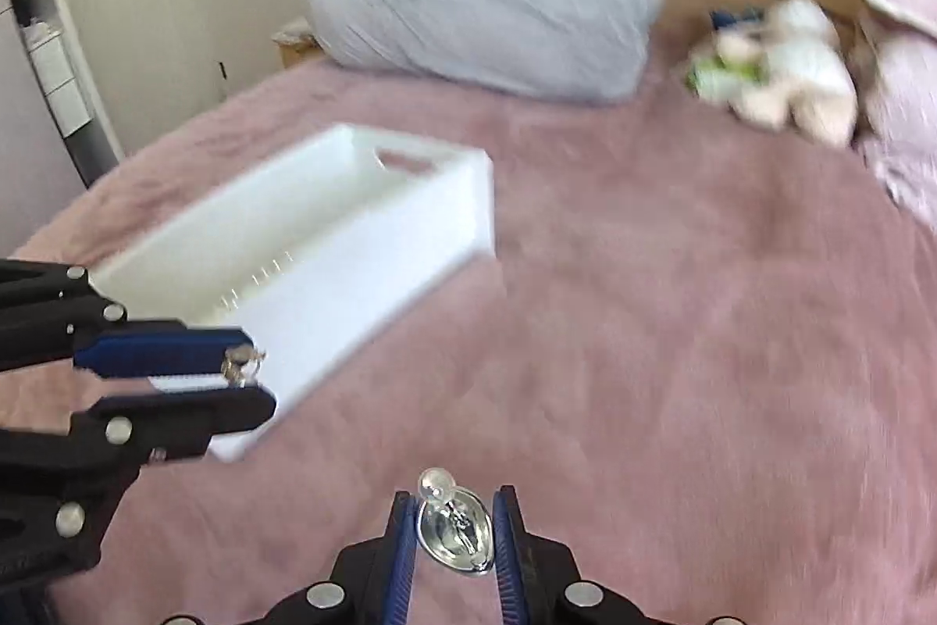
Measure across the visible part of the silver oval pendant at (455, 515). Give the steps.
Real size ≈ 2.2 cm
Opposite edges: (455, 483), (455, 569)
Apparent size = 569 − 483 = 86 px
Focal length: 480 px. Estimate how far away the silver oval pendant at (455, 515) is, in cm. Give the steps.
Distance = focal length × real size / apparent size = 480 × 2.2 / 86 = 12.3 cm
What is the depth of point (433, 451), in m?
0.293
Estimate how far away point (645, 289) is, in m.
0.349
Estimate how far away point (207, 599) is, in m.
0.243
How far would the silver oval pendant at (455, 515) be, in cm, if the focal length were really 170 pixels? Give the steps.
Distance = focal length × real size / apparent size = 170 × 2.2 / 86 = 4.3 cm
